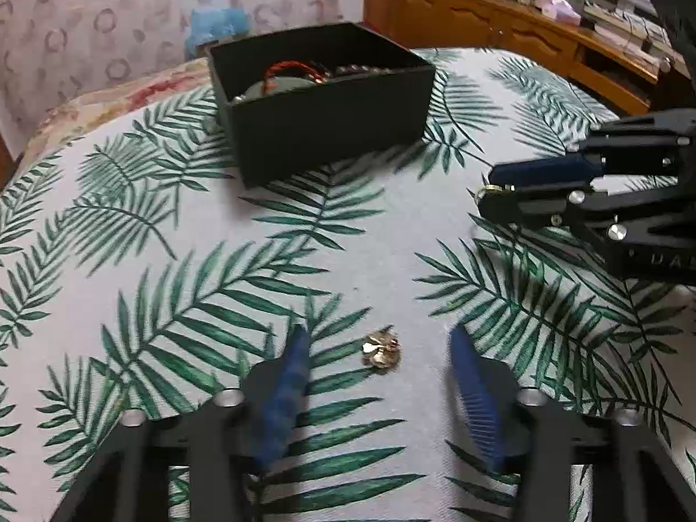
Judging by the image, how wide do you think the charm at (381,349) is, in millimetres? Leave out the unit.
16
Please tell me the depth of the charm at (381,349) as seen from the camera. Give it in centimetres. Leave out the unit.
13.1
